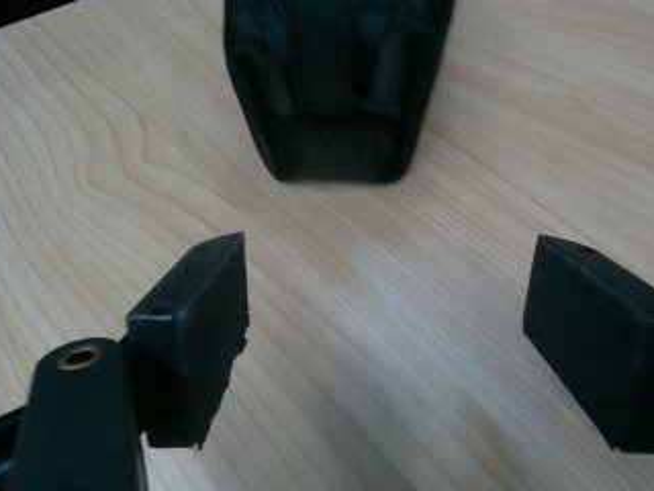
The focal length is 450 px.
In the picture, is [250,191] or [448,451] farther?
[250,191]

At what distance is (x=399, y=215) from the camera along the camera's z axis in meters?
0.169

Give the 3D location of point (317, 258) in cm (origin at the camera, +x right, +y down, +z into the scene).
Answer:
(-0.3, 0.5, 16.0)

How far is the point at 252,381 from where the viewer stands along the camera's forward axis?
0.134 meters

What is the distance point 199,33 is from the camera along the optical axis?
276 mm

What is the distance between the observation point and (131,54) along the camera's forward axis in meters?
0.267

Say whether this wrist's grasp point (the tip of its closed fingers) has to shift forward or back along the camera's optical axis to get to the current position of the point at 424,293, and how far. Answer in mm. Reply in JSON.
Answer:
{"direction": "forward", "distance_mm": 35}

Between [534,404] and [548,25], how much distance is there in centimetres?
22.3

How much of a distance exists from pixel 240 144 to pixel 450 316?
12.3 cm

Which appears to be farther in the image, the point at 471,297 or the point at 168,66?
the point at 168,66

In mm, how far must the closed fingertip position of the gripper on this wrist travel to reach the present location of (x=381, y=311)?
36

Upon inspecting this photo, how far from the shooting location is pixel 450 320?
14.0 centimetres

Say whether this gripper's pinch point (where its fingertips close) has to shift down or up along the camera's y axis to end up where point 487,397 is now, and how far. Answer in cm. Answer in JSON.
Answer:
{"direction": "down", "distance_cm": 3.7}

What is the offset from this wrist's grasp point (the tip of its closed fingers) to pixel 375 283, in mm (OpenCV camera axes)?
(4, 6, 39)

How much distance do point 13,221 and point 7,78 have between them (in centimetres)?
12.7

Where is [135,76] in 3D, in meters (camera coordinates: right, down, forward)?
(-0.106, -0.094, 0.250)

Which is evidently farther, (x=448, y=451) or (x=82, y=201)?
(x=82, y=201)

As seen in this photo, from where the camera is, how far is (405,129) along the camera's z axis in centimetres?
16.0

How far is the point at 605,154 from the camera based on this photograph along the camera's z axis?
0.588 ft

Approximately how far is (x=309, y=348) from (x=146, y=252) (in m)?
0.076

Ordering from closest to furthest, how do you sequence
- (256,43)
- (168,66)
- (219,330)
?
(219,330) → (256,43) → (168,66)

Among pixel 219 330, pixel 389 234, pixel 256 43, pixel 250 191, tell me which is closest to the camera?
pixel 219 330

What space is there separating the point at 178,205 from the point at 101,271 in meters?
0.038

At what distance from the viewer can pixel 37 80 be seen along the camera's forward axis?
25.7cm

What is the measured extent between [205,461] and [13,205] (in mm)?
145

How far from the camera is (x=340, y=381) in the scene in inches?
5.17

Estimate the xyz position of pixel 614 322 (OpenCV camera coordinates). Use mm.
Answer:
(47, 13, 71)
